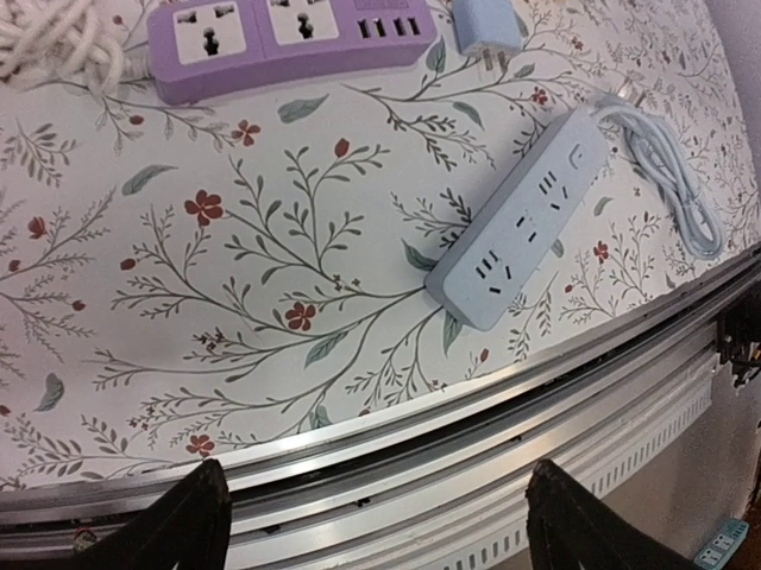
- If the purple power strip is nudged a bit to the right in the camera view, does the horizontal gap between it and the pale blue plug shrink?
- Yes
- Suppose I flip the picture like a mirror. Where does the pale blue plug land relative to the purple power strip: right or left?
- Left
